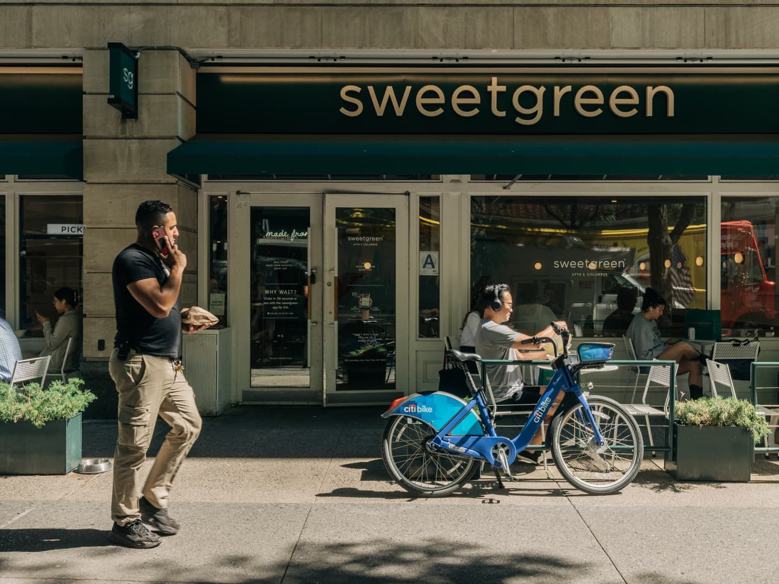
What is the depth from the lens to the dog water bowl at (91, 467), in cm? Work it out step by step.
Edge pixels: (77, 466), (112, 466)
Physical size across the view: about 29.4 cm
Apparent size = 112 - 77 = 35 px
Focal length: about 810 px
Depth = focal length * physical size / apparent size = 810 * 29.4 / 35 = 680.4 cm
